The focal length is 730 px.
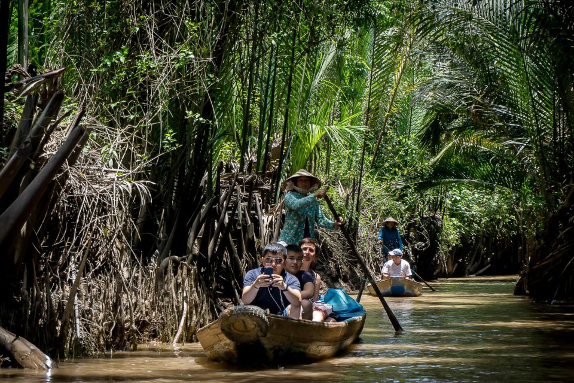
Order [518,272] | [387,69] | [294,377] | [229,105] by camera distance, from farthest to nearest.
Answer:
1. [518,272]
2. [387,69]
3. [229,105]
4. [294,377]

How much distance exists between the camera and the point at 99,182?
7.18 m

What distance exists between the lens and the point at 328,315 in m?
7.91

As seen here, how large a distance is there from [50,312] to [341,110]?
1269cm

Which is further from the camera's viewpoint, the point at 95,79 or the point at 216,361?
the point at 95,79

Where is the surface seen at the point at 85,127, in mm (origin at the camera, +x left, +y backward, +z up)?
(1761, -6426, 563)

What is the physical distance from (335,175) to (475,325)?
8173 mm

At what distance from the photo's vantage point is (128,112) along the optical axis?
814 centimetres

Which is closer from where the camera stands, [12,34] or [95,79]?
[95,79]

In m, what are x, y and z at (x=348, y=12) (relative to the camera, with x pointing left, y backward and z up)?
(-0.79, -9.45, 2.30)

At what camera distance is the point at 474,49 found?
13836 millimetres

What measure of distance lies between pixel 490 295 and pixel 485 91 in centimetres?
436

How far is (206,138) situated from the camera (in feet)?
29.0

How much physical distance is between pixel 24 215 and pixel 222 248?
3634mm

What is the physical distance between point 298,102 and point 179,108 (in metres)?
3.22

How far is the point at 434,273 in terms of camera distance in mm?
24938

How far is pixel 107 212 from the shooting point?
23.6 ft

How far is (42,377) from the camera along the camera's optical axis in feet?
18.6

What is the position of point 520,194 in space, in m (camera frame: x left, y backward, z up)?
(-4.77, -15.00, -0.05)

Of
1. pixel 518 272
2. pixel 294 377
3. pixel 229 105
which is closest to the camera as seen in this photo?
pixel 294 377

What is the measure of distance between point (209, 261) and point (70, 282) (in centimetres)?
229

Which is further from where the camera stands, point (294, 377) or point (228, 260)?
point (228, 260)

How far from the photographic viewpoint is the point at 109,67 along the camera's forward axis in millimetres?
7988
